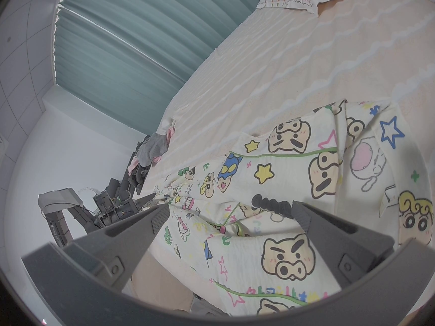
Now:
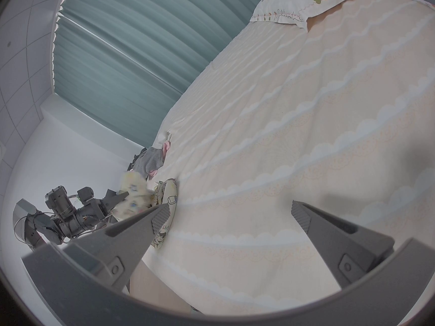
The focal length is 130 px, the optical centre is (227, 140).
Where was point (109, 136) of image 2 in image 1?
[113, 126]
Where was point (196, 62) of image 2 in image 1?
[201, 50]
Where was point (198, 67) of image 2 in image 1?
[203, 55]
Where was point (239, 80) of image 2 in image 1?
[248, 63]
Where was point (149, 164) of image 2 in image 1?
[152, 150]
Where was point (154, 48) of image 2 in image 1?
[157, 35]
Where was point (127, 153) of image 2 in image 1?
[131, 141]
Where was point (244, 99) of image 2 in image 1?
[254, 80]
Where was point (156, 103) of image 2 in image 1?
[159, 91]
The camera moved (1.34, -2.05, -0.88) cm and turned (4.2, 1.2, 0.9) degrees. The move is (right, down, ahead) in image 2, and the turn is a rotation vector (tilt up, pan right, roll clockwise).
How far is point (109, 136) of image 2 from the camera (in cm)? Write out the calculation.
Same point in image 1: (113, 126)
Lens distortion: too large to triangulate
Depth ≈ 204.0 cm
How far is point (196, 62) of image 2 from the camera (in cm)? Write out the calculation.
Same point in image 1: (201, 50)
Lens distortion: too large to triangulate
Depth ≈ 136.0 cm
